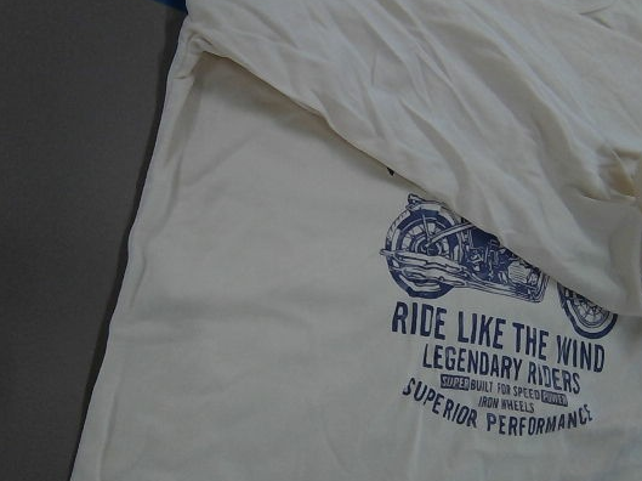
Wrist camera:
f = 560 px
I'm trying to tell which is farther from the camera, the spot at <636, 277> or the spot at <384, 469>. the spot at <636, 277>
